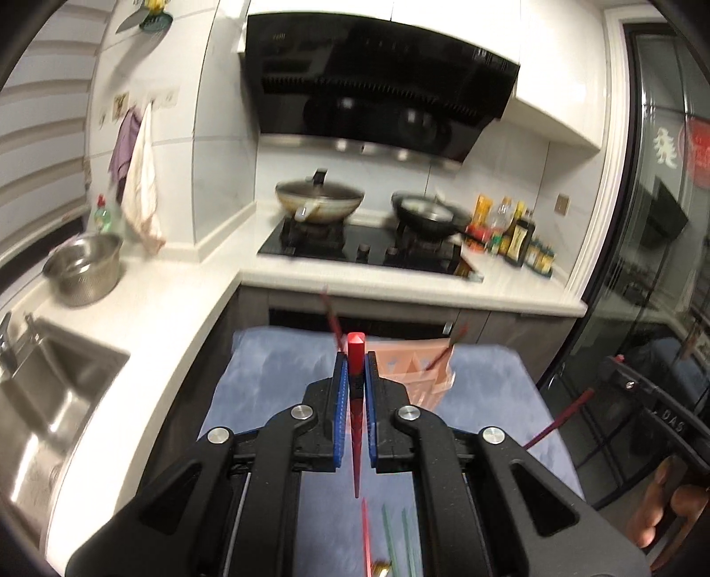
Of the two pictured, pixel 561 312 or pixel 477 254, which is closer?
pixel 561 312

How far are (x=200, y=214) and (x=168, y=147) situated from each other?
0.23 metres

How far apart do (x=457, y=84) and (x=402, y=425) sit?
98.1cm

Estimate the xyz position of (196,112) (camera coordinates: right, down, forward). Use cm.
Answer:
(-40.7, -44.9, 50.2)

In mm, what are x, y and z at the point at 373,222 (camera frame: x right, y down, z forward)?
(84, -307, 1245)

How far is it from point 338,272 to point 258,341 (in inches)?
12.38

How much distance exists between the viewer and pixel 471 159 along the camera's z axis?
112.1cm

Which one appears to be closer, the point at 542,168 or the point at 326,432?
the point at 326,432

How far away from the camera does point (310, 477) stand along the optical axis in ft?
1.09

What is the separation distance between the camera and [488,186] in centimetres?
118.8

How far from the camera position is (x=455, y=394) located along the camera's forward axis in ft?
1.68

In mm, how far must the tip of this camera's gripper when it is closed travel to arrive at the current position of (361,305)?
669

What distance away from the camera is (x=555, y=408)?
3.439 feet

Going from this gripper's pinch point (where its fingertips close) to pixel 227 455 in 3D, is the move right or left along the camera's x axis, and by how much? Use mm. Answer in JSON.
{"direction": "left", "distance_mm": 34}

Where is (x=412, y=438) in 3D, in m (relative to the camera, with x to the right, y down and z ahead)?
(0.017, 0.044, 0.070)

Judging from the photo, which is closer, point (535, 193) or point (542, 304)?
point (542, 304)

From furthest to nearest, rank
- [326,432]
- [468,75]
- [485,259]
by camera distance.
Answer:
[485,259] > [468,75] > [326,432]

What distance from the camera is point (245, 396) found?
0.44 m

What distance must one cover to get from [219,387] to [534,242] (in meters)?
1.39

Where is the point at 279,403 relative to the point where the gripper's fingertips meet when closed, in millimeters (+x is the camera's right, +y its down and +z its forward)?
(-135, 169, 312)

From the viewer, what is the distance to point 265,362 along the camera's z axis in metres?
0.52

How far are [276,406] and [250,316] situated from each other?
17.06 inches

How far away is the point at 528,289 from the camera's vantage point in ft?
2.98

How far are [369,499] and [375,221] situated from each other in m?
1.12

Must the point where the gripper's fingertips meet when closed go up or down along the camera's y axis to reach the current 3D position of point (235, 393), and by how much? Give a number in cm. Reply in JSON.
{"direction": "down", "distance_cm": 15.6}

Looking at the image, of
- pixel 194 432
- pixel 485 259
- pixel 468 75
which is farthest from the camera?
pixel 485 259

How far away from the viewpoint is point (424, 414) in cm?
7.5
